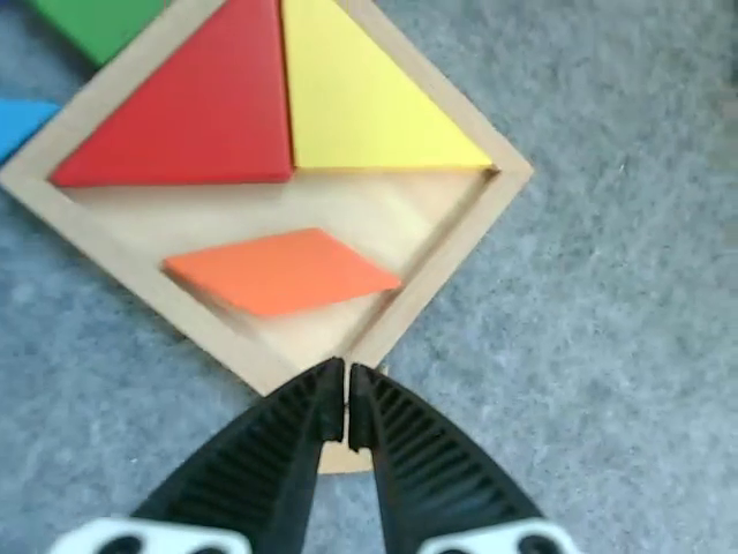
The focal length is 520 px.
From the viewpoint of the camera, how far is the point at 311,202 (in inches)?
6.91

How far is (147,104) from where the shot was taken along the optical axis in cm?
15.5

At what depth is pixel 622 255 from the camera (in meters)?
0.21

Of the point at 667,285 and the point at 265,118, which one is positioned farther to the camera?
the point at 667,285

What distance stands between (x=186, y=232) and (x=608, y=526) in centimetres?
19.3

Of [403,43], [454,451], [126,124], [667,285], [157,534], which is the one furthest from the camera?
[667,285]

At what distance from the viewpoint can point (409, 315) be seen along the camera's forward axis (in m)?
0.18

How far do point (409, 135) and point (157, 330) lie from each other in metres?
0.10

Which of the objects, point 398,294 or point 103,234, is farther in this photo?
point 398,294

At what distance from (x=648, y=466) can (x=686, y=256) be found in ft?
0.29

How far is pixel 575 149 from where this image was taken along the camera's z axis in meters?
0.20

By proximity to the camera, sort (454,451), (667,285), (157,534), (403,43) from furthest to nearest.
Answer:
1. (667,285)
2. (403,43)
3. (454,451)
4. (157,534)

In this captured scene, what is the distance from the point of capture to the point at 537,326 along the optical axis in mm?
199

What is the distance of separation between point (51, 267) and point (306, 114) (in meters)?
0.09

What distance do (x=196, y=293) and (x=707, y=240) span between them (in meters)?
0.20

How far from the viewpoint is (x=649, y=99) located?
0.21 meters

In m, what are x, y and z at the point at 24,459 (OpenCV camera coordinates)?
(-0.107, 0.055, 0.156)

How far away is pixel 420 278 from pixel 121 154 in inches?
3.93

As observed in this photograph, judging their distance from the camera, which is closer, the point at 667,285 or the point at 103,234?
the point at 103,234

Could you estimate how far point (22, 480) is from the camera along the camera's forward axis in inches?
6.12

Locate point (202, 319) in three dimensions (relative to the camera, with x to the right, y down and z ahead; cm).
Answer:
(-5.6, 1.3, 16.0)

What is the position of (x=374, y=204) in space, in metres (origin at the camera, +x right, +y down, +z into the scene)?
(-0.003, -0.025, 0.181)

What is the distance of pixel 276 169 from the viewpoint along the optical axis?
0.16 meters
